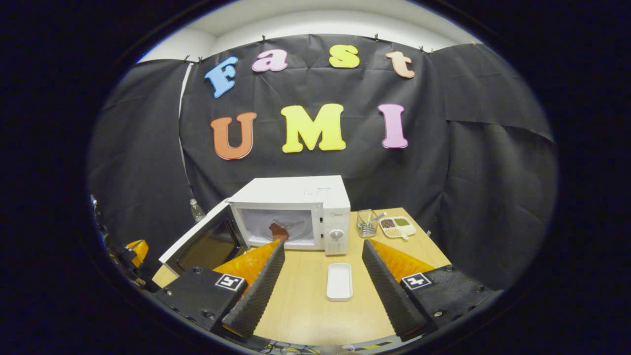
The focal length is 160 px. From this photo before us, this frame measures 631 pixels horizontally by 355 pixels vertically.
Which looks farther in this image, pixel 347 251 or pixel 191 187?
pixel 191 187

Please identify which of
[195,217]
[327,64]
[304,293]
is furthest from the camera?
[327,64]

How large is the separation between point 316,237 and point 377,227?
0.292m

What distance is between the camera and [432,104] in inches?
27.76

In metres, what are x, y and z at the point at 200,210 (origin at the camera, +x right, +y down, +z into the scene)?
(-0.522, 0.144, 0.540)

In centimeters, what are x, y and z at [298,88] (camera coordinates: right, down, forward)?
(-11.6, -62.6, 77.9)

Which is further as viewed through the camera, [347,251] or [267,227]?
[267,227]

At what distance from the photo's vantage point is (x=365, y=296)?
1.112ft

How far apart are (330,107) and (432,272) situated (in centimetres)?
94.8

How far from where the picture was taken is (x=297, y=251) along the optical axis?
579 millimetres

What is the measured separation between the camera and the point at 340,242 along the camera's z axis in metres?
0.508

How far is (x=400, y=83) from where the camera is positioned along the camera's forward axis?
2.307 ft

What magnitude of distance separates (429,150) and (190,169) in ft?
5.351

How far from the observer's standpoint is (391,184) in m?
0.917

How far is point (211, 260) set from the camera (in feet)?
1.146

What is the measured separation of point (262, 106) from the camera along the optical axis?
801 mm

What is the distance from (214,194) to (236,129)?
530 millimetres

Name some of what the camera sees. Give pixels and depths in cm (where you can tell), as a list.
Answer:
- microwave oven (296, 209)
- food (278, 230): 63.4 cm
